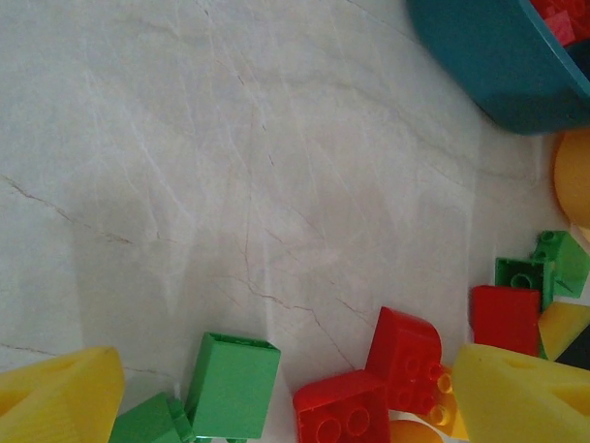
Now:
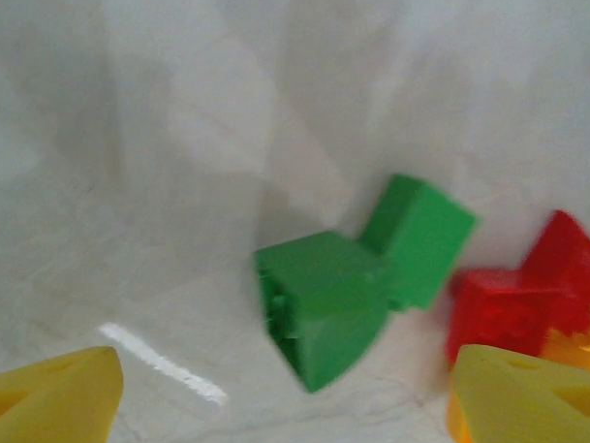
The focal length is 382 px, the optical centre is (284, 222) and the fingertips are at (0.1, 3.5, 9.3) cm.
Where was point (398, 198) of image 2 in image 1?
[204, 355]
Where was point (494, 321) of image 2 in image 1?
[325, 429]
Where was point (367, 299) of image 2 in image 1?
out of view
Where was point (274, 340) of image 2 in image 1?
out of view
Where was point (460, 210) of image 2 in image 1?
[257, 350]
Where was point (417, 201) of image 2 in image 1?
[211, 356]
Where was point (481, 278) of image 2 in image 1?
[301, 397]
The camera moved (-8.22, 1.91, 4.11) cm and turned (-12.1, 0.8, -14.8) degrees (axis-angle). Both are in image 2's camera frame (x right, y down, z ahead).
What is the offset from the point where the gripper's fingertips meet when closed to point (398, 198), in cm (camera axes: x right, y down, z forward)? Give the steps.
In image 1: (204, 355)
Lens distortion: small
Corrected for the turn = (204, 355) rotated by (12.1, -0.8, 14.8) degrees = (182, 247)
Disparity in x = 182 - 398 = -216 px
Pixels from centre = 182 - 284 = -102 px
Depth = (focal length · move right - pixels from centre · move ahead) / disparity = (382 · (-8.22) - (-102) · 4.11) / (-216) = (-3140.04 - (-419.22)) / (-216) = -2720.82 / (-216) = 12.6 cm
Right of the camera = (x - centre x) · depth / focal length = (398 - 284) · 12.6 / 382 = 3.8 cm
Down from the camera = (y - centre y) · depth / focal length = (198 - 222) · 12.6 / 382 = -0.8 cm
Offset = (right, down, depth) - fingertips = (3.8, -0.8, 12.6) - (0.1, 3.5, 9.3) = (3.7, -4.3, 3.3) cm
Is that point where the fingertips would close? no
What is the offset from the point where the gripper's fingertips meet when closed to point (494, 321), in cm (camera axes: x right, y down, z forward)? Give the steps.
In image 1: (325, 429)
Lens distortion: small
Corrected for the turn = (325, 429) rotated by (12.1, -0.8, 14.8) degrees = (277, 337)
Disparity in x = 277 - 494 = -217 px
Pixels from centre = 277 - 284 = -7 px
Depth = (focal length · move right - pixels from centre · move ahead) / disparity = (382 · (-8.22) - (-7) · 4.11) / (-217) = (-3140.04 - (-28.77)) / (-217) = -3111.27 / (-217) = 14.3 cm
Right of the camera ≈ 8.0 cm
Down from the camera ≈ 3.8 cm
Offset = (right, down, depth) - fingertips = (8.0, 3.8, 14.3) - (0.1, 3.5, 9.3) = (7.9, 0.3, 5.0) cm
Is that point where the fingertips would close? no
